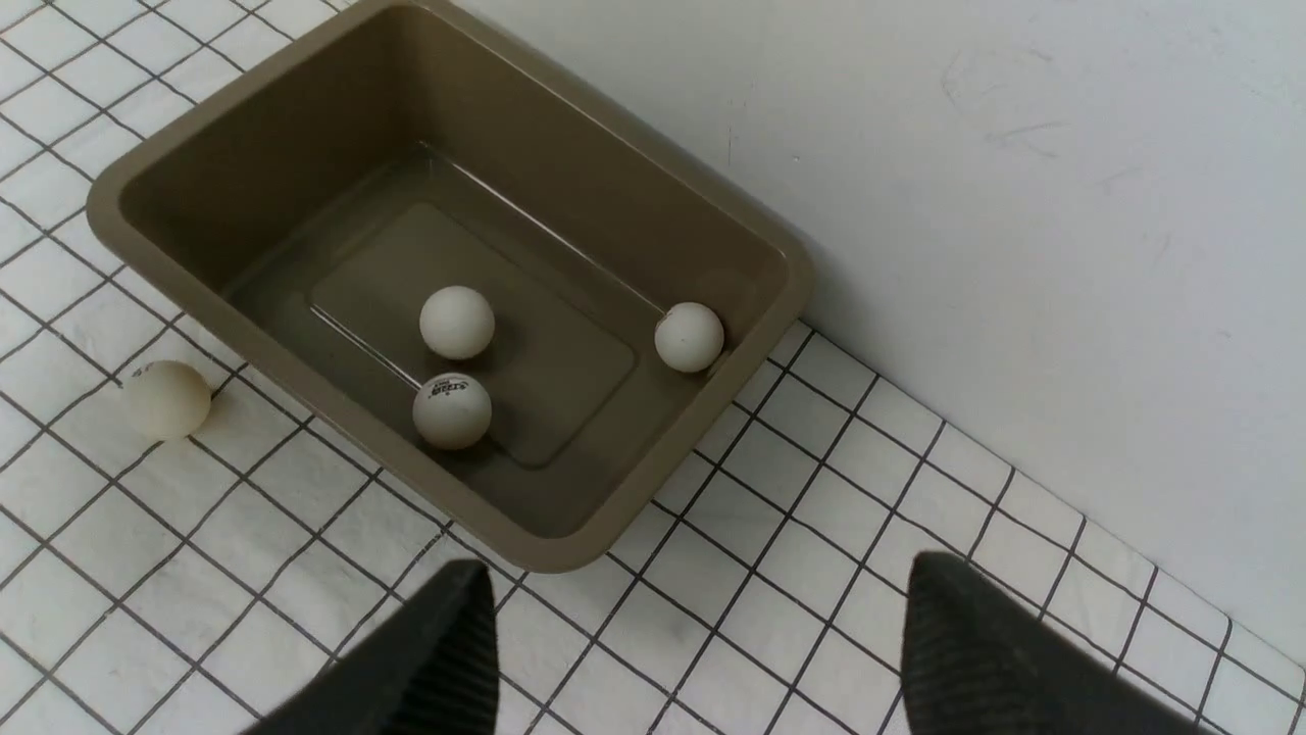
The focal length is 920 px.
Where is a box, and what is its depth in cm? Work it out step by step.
Position in the image: (307, 132)
Edges: (237, 81), (702, 436)
Size in pixels = sqrt((702 - 237)**2 + (436 - 81)**2) = 585 px
True size ~ 30.7 cm
Distance = focal length * true size / size in pixels = 920 * 30.7 / 585 = 48.3 cm
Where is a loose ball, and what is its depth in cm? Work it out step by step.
Position in the image: (167, 399)
Edges: (146, 364), (189, 436)
Size in pixels = sqrt((189 - 146)**2 + (436 - 364)**2) = 84 px
True size ~ 4.1 cm
Distance = focal length * true size / size in pixels = 920 * 4.1 / 84 = 44.9 cm
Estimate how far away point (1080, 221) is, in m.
0.420
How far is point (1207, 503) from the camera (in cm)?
48.7
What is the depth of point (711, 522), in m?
0.510
